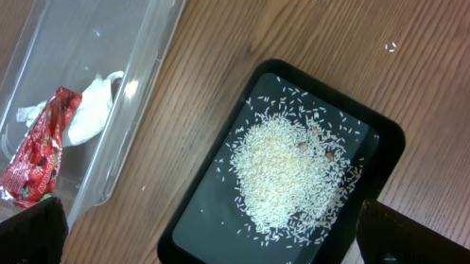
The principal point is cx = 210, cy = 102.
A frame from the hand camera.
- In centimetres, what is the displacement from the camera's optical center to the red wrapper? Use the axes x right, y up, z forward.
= (-19.4, -8.1, 32.6)
